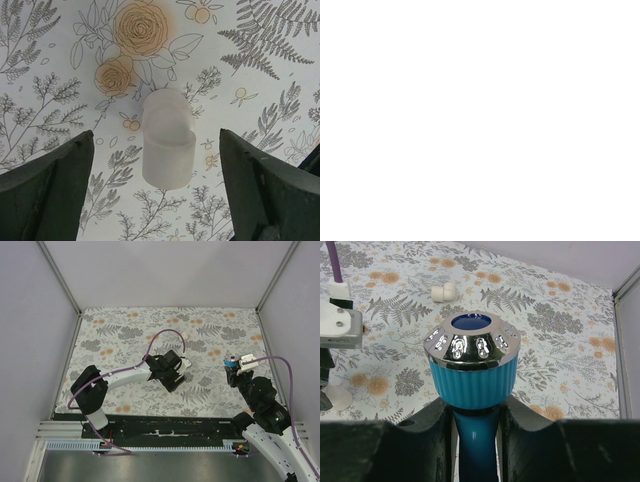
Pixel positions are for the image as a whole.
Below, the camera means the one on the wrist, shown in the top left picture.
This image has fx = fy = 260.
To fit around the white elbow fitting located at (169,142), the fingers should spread 0.033 metres.
